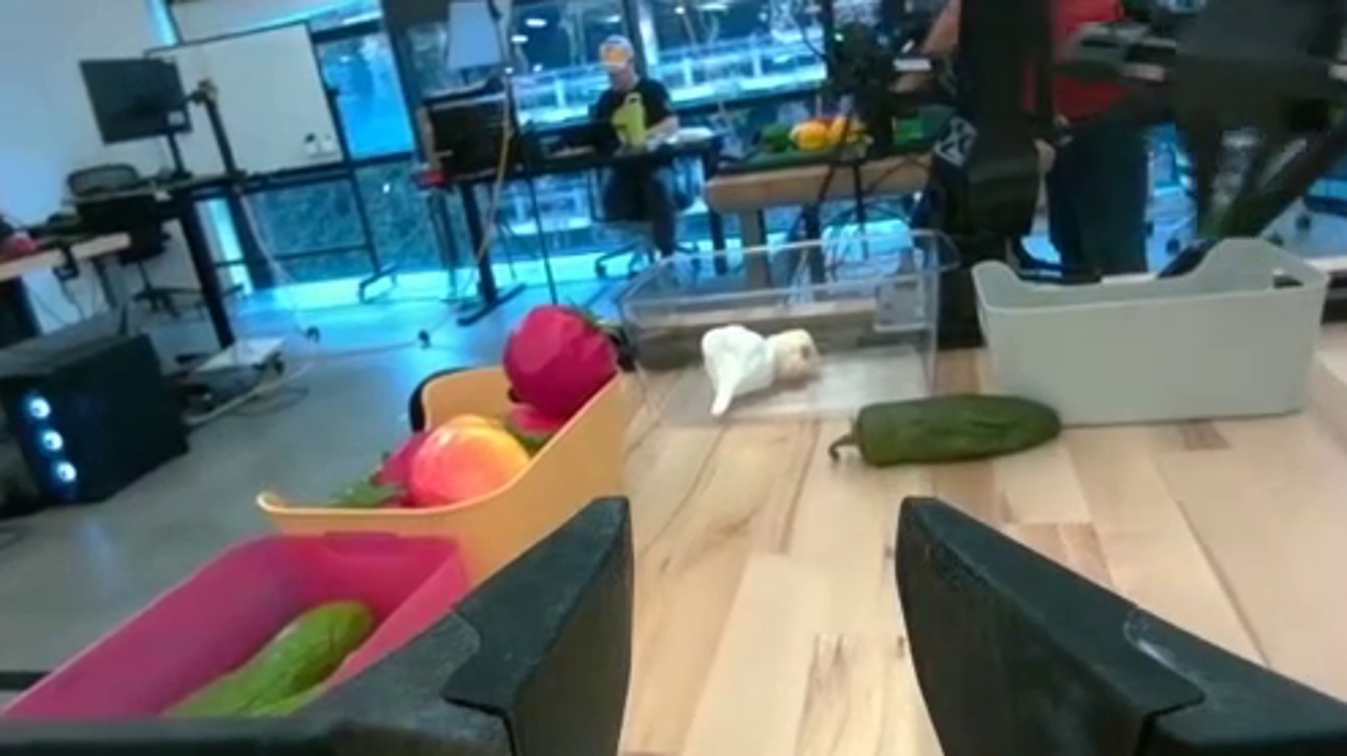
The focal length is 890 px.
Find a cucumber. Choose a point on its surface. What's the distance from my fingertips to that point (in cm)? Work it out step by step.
Where the fingertips would meet: at (765, 544), depth: about 11.0 cm
Cucumber: at (956, 425), depth: about 53.5 cm
Forward = object depth - fingertip depth = 53.5 - 11.0 = 42.5 cm
Right of the fingertips: about 15.5 cm
Down from the fingertips: about 0.2 cm
Straight-line distance = sqrt(forward^2 + right^2 + down^2) = sqrt(42.5^2 + 15.5^2 + 0.2^2) = 45.2 cm
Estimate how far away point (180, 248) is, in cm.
440.5
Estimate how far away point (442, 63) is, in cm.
419.9
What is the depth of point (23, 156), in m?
3.945
